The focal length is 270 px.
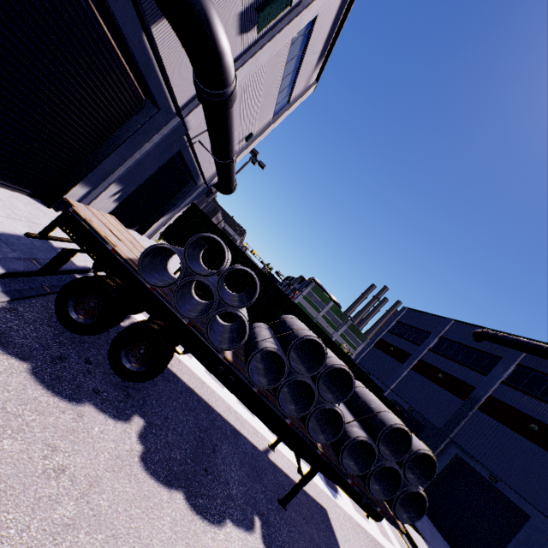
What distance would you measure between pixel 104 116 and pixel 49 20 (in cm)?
268

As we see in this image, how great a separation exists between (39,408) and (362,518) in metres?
10.6

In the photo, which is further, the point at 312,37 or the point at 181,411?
the point at 312,37

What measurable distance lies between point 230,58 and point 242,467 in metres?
9.51

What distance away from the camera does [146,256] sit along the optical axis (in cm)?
534

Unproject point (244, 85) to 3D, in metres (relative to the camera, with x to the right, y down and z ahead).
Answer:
(-1.22, -7.78, 11.30)

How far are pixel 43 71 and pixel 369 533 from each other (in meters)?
14.7

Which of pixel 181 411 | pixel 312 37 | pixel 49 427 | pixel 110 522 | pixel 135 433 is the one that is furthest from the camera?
pixel 312 37

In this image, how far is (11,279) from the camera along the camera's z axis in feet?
15.4

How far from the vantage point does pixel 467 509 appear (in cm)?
1698

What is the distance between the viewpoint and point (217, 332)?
20.4 feet

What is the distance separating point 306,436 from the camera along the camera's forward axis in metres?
5.86

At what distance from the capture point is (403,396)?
26.5 m

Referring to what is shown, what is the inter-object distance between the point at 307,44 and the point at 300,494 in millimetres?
17576

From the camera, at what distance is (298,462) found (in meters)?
6.25

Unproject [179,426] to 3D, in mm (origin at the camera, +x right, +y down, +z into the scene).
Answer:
(-1849, 2987, 5355)

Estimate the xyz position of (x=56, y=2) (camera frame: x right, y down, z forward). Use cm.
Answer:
(-371, -463, 466)

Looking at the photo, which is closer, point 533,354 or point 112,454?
point 112,454

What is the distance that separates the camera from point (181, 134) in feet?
33.1

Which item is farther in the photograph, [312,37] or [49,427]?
[312,37]

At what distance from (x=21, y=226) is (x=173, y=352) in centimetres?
441

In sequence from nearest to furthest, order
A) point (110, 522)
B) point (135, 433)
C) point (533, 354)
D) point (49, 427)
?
point (110, 522) < point (49, 427) < point (135, 433) < point (533, 354)

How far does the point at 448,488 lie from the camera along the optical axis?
18516 millimetres
